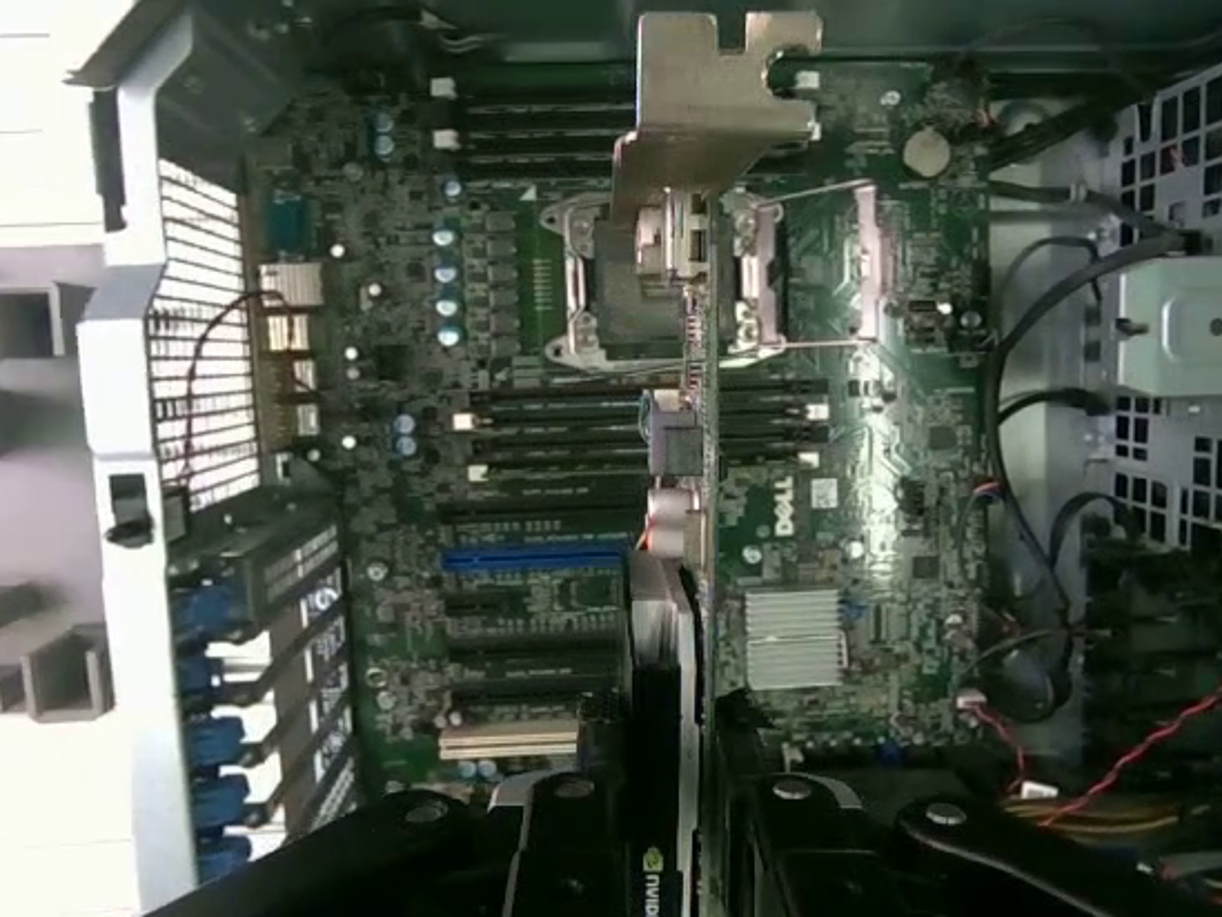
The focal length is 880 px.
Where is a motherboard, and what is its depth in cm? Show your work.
Position in the image: (484, 408)
Endpoints: (298, 454), (974, 372)
Span in the image = √((974 − 298)² + (454 − 372)²) = 681 px
Real span ≈ 29.4 cm
Distance from the camera = focal length × real span ÷ span in the image = 880 × 29.4 ÷ 681 = 38.0 cm
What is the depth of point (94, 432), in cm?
22.5
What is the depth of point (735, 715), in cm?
14.2
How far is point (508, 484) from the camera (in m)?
0.379
